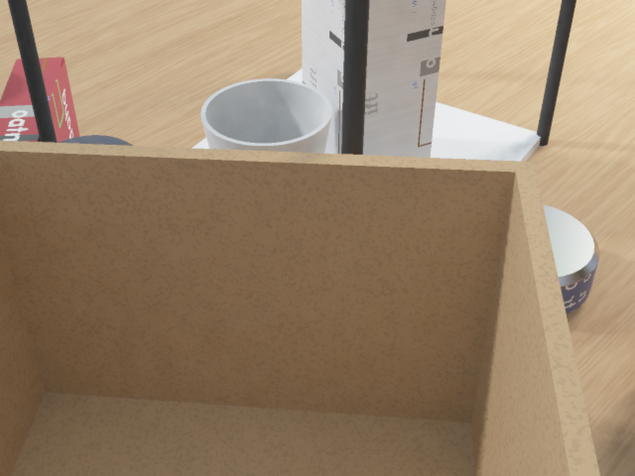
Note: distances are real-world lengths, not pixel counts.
Going straight from the spot at column 146, row 449 to the spot at column 603, row 403 covers 26 centimeters.
From the spot at column 151, row 397 to the spot at column 221, row 362 it is 5 centimeters.
The spot at column 151, row 397 has a depth from the camera of 49 centimeters.
The distance between the lens and the spot at column 221, row 362 is 47 centimeters.
